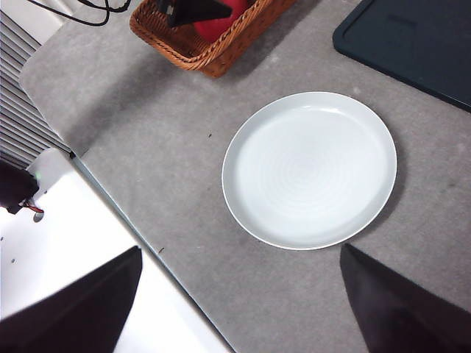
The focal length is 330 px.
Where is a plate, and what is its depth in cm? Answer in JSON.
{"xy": [310, 165], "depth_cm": 36.8}
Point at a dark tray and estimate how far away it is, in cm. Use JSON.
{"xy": [416, 40], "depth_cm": 38.3}
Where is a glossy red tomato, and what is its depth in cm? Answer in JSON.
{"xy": [210, 29], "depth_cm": 45.4}
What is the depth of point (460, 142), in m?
0.326
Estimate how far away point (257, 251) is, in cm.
35.4
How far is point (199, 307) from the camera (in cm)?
35.5
